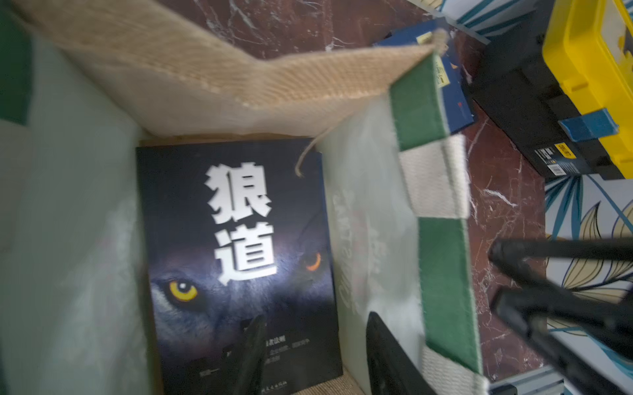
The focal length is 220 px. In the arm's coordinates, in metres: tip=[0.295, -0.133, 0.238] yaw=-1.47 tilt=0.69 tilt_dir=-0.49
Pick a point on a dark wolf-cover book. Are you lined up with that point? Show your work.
Dark wolf-cover book: at (236, 218)
Going straight down, the gripper lands at: (264, 269)
Gap right in the picture ≈ -0.024 m
Gap up in the picture ≈ 0.042 m
Picture right, in the arm's axes = (cos(yaw), sin(yaw)) = (cos(-1.47), sin(-1.47)) = (0.101, -0.995)
Picture up, in the arm's axes = (-sin(yaw), cos(yaw)) = (0.995, 0.101)
Move = gap right * picture right + gap up * picture up = -0.024 * (0.101, -0.995) + 0.042 * (0.995, 0.101) = (0.039, 0.028) m
Goal = tip + move = (0.295, -0.133) + (0.039, 0.028) = (0.334, -0.105) m
Distance to move = sqrt(0.039^2 + 0.028^2) = 0.048 m
Lined up (within 0.02 m)? 0.048 >= 0.02, so no
